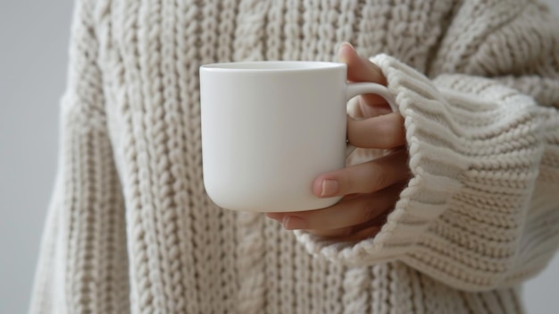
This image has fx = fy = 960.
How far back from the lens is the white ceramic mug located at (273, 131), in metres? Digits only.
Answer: 0.538
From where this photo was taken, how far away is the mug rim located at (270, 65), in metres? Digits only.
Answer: 0.587
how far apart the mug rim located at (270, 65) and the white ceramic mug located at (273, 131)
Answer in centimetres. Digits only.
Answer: 6.3
